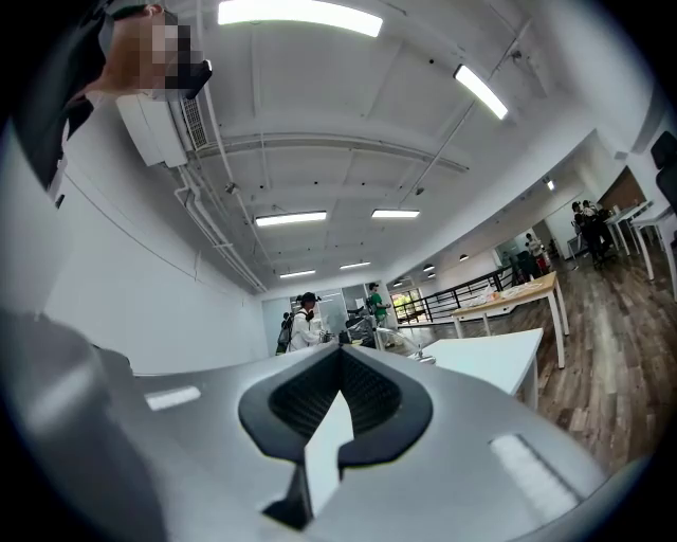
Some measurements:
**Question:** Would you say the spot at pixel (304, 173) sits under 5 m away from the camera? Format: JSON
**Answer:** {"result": true}

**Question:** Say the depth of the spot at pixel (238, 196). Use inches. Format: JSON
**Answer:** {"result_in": 75.3}

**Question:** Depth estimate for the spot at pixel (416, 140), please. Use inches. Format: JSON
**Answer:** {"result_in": 84.5}

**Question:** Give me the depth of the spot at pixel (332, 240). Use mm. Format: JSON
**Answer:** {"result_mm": 5443}

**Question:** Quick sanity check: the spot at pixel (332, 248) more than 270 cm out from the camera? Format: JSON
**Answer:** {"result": true}

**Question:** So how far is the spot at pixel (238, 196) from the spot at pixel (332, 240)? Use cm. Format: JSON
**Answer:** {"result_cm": 371.1}

